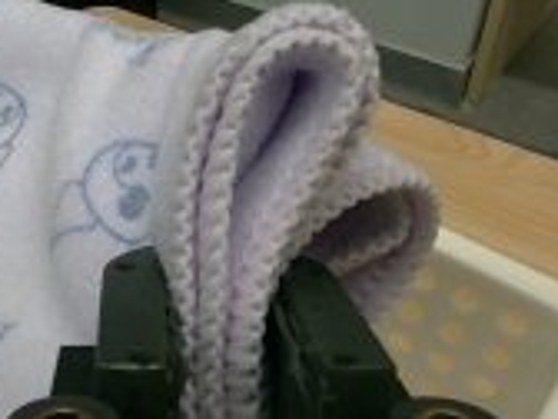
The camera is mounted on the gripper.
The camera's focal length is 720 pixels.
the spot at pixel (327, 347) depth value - 3.1 inches
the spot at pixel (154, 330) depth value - 3.1 inches
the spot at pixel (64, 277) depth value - 4.3 inches
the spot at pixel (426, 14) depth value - 55.0 inches
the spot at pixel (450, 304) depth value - 9.6 inches
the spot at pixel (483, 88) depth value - 57.6 inches
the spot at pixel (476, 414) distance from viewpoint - 3.0 inches
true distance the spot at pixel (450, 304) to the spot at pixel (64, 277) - 6.3 inches
